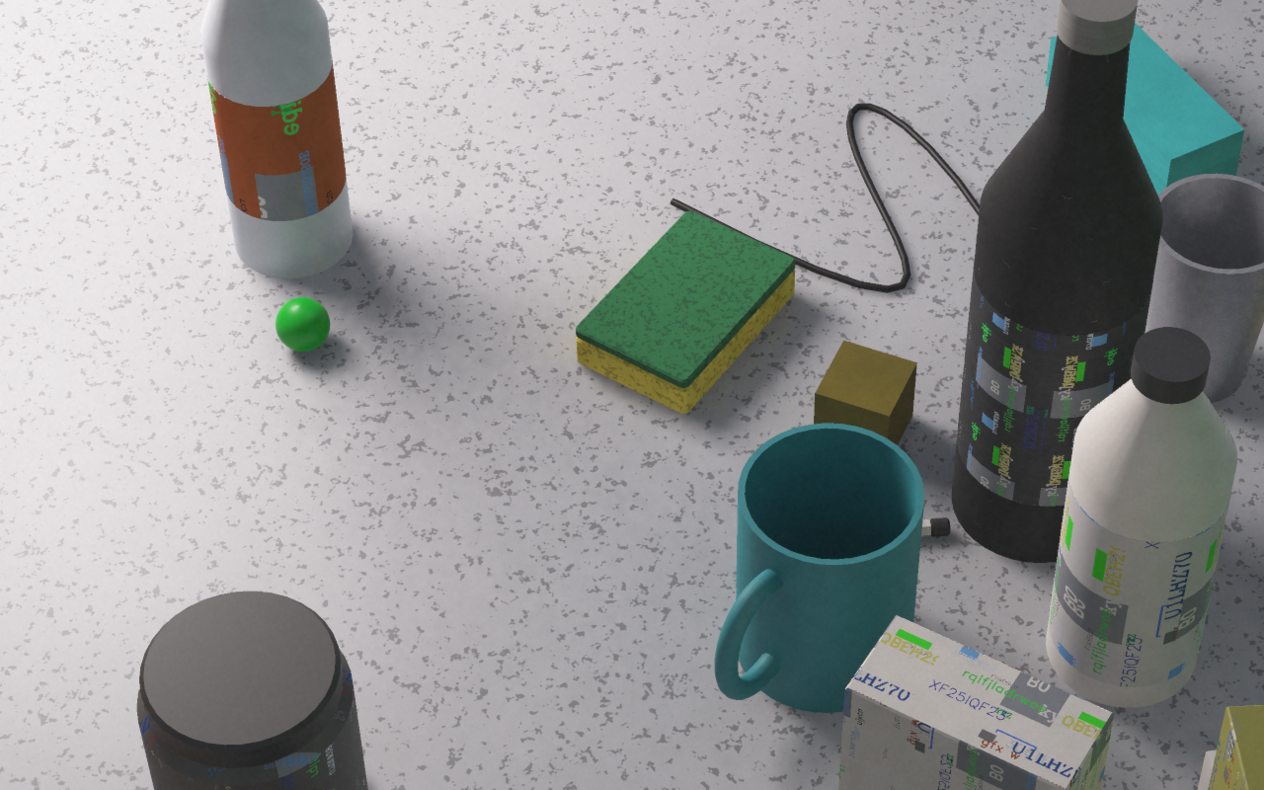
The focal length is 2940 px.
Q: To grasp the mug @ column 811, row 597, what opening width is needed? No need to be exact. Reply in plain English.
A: For the mug @ column 811, row 597, the width is 0.08 metres.
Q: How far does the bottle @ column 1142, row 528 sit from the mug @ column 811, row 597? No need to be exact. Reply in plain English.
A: Measured point to point, the mug @ column 811, row 597 and the bottle @ column 1142, row 528 are 0.14 metres apart.
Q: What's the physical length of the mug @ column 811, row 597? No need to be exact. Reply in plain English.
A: The maximum extent of the mug @ column 811, row 597 is roughly 0.13 metres.
